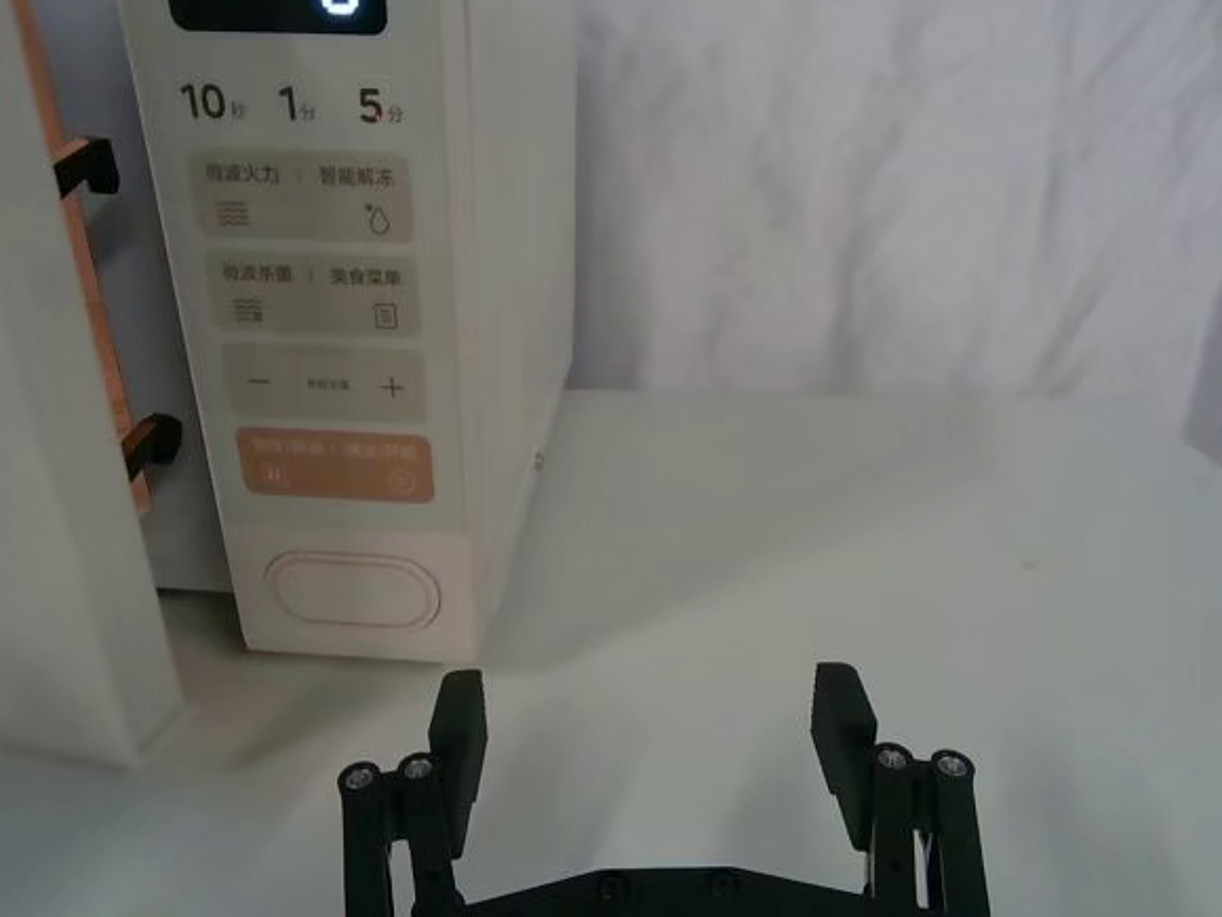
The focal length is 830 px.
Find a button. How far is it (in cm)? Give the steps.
Position in the image: (352, 593)
Edge pixels: (272, 589), (439, 589)
Size in pixels = 439 − 272 = 167 px
Physical size ≈ 5.5 cm
Distance = focal length × physical size ÷ size in pixels = 830 × 5.5 ÷ 167 = 27.3 cm
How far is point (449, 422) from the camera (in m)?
0.239
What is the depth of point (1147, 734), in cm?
27.6
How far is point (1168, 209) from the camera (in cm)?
55.1
